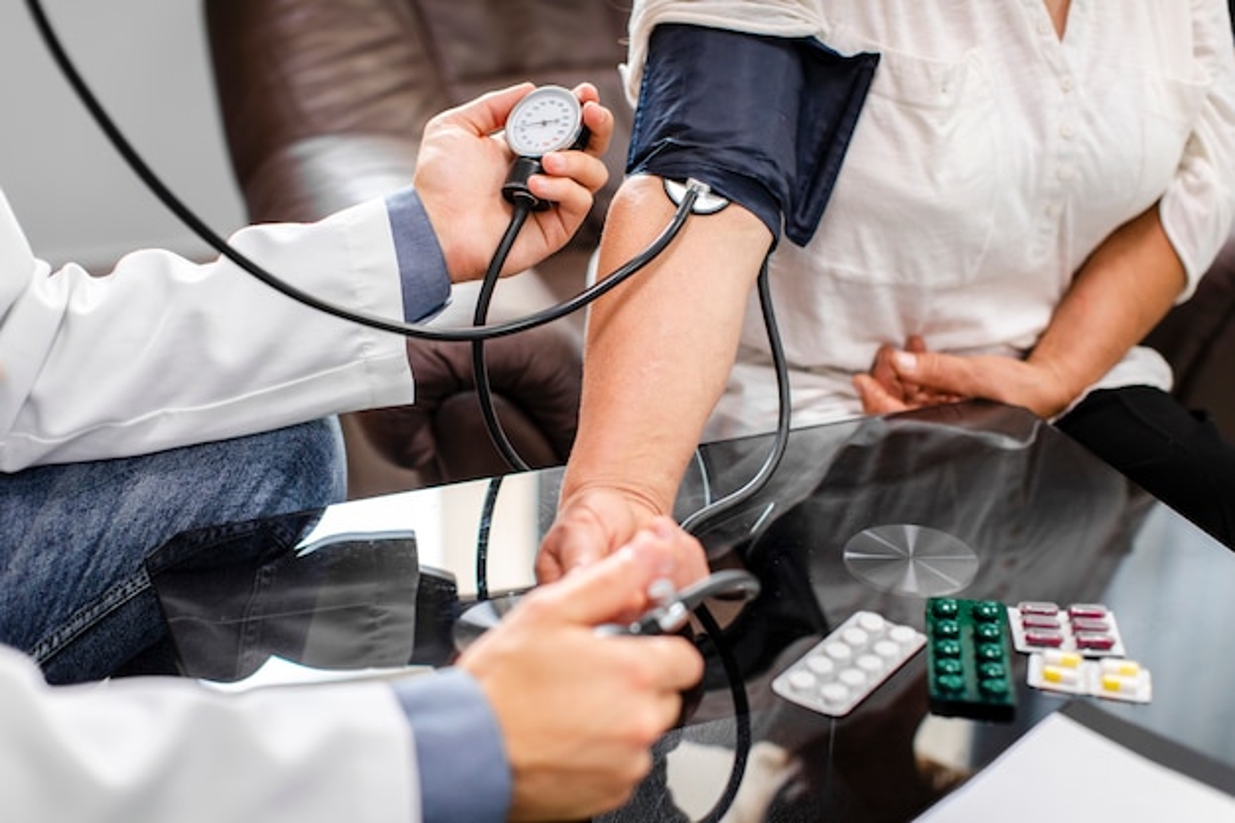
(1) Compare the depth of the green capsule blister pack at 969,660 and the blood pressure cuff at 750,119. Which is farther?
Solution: The blood pressure cuff
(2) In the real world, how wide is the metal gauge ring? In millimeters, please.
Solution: Around 53 mm
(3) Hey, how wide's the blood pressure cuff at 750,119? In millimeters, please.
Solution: Around 140 mm
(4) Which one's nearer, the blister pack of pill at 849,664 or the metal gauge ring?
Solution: The blister pack of pill
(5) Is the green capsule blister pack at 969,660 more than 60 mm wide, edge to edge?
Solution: No
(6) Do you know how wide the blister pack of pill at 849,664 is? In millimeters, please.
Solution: Around 39 mm
